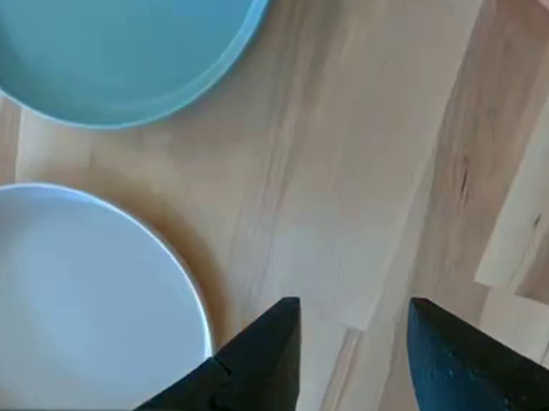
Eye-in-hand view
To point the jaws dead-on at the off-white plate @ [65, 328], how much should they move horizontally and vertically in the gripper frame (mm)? Move the gripper 170 mm left and 100 mm down.
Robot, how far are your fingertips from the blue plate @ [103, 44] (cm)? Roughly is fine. Close to 22 cm.
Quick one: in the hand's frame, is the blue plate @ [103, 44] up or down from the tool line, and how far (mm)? The up/down offset of the blue plate @ [103, 44] from the tool axis, in the gripper's frame, is 66 mm up.
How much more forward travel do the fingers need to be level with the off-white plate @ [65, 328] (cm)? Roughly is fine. 16 cm in the pointing direction.
